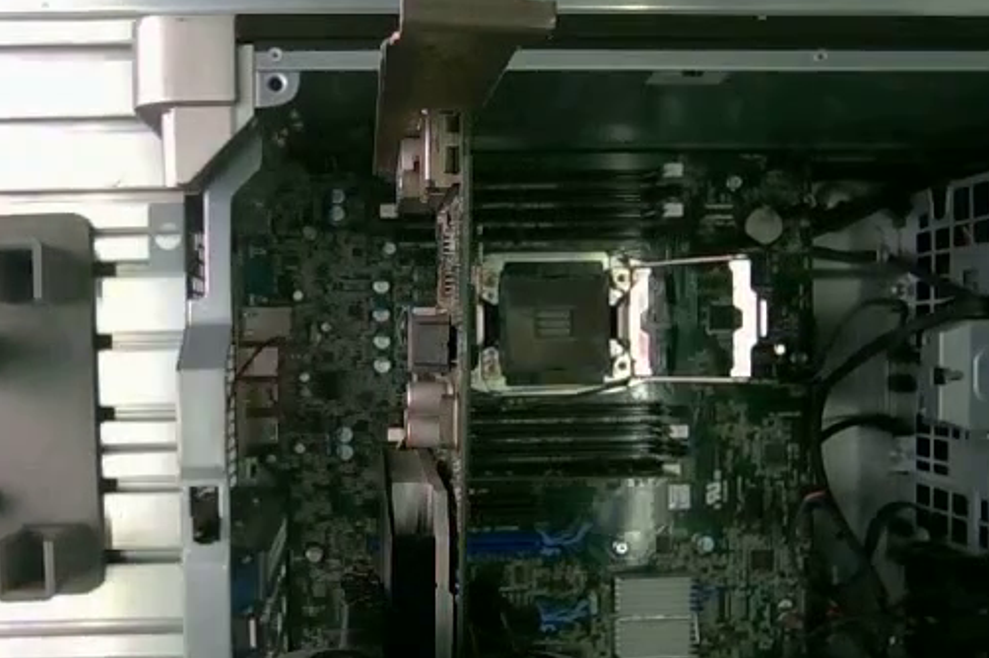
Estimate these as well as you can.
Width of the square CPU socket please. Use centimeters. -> 6.0 centimetres
